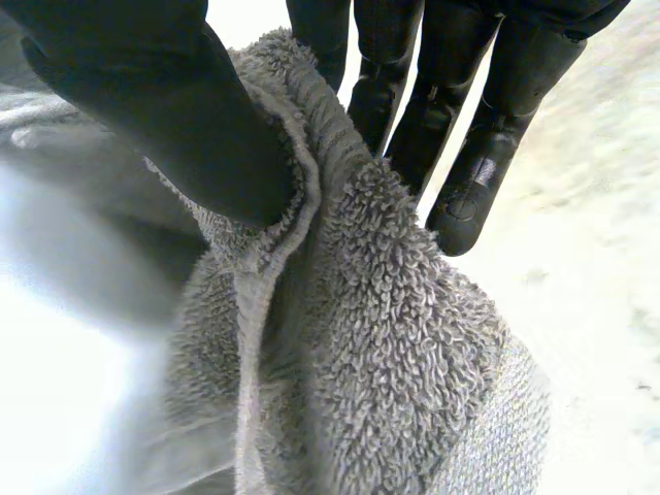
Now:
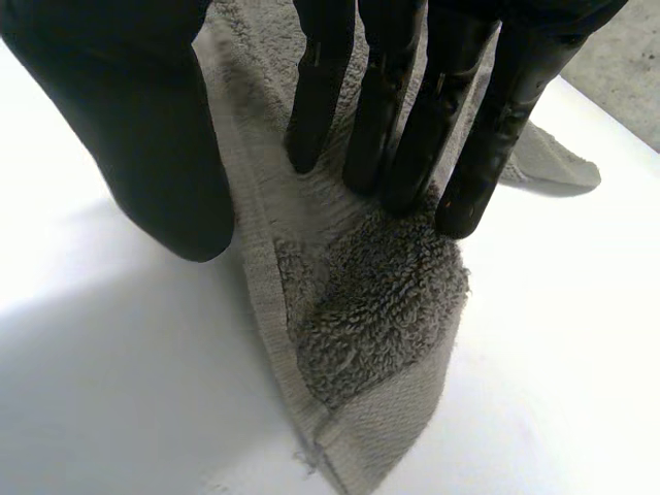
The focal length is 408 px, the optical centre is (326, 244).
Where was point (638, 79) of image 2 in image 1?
[528, 288]
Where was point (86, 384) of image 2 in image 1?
out of view
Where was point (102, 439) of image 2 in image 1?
out of view
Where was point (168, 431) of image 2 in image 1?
out of view
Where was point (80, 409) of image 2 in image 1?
out of view
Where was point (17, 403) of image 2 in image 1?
out of view
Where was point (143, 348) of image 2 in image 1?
out of view
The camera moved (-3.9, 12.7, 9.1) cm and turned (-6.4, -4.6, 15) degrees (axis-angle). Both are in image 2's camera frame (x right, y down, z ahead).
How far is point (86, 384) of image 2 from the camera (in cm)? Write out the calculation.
In image 1: out of view, so can't triangulate
Estimated depth ≈ 16.2 cm
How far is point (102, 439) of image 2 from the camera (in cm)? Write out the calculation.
In image 1: out of view, so can't triangulate
Estimated depth ≈ 15.5 cm
